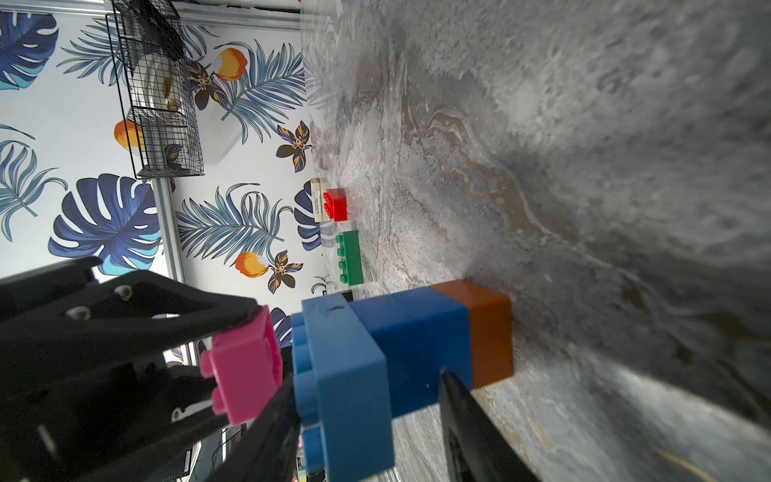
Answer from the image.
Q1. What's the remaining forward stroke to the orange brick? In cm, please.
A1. 1.6

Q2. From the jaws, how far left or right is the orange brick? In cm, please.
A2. 4.2 to the right

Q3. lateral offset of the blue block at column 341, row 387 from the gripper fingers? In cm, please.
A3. 0.8 to the left

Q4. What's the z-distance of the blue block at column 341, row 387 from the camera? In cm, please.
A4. 6.6

